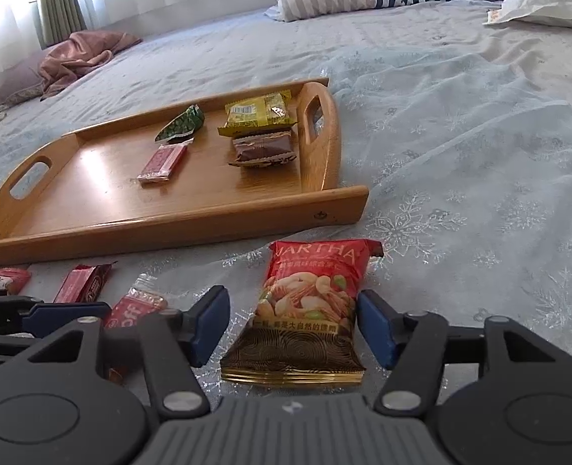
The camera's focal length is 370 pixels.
1. quick q: the soft pale blue snowflake-print cover near (523,184) under 30 centimetres from the cam? Yes or no?
yes
2. Out of the surface at (513,110) and the Martha nut bag near (310,311), which is closer in?
the Martha nut bag near (310,311)
3. For my depth test, please say which of the surface at (403,116) and the surface at (0,64) is the farther object.
the surface at (0,64)
4. What's the depth of the surface at (490,250) in this frame? Roughly is fine.
roughly 19 centimetres
5. Say the depth of the surface at (348,295). Roughly is fine.
roughly 14 centimetres
6. How much distance separates the camera from the surface at (317,443)? Roughly is fine.
roughly 5 centimetres
7. how far away is the surface at (2,351) from the camera in this shot
Roughly is fine.
roughly 10 centimetres
